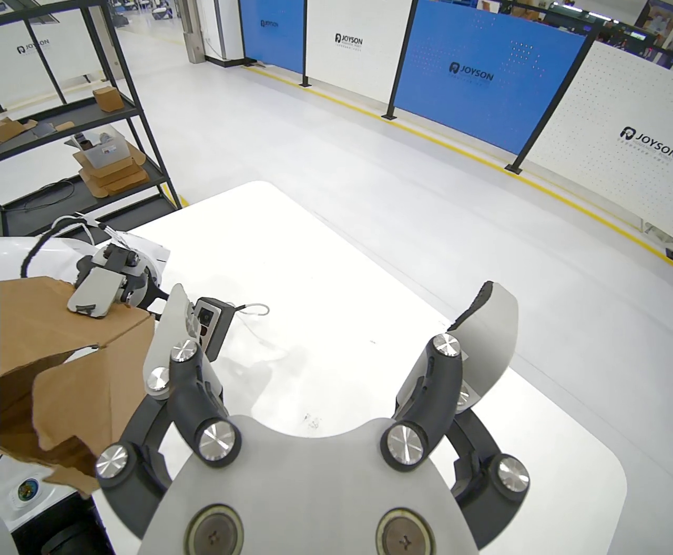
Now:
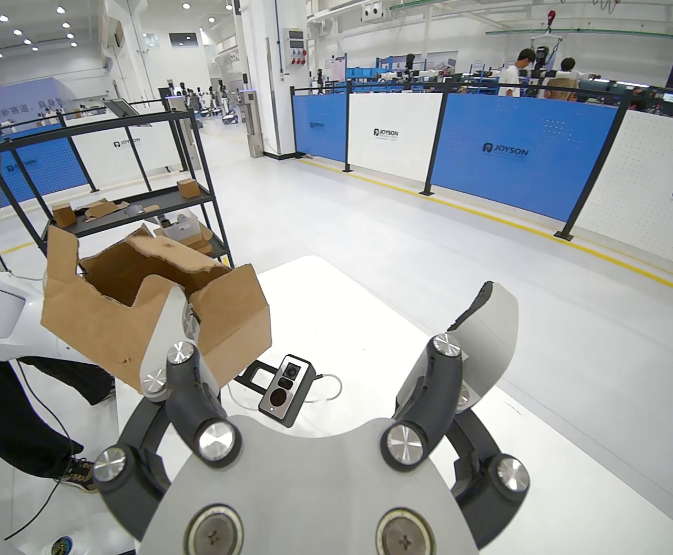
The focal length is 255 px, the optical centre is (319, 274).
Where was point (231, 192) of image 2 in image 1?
[167, 106]
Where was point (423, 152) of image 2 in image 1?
[388, 68]
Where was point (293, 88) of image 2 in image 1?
out of view
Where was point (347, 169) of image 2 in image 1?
[304, 83]
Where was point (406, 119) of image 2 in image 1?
[372, 25]
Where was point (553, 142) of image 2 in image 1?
[520, 68]
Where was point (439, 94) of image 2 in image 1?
[409, 1]
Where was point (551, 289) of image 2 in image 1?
[496, 220]
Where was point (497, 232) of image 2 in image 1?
[454, 163]
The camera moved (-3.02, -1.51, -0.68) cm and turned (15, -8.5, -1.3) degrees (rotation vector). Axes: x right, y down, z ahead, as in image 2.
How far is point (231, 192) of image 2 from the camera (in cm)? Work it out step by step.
Match in image 1: (167, 106)
Lens distortion: too large to triangulate
Depth by eye: about 324.6 cm
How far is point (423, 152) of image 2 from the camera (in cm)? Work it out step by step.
Match in image 1: (388, 68)
Lens distortion: too large to triangulate
Depth by eye: about 289.5 cm
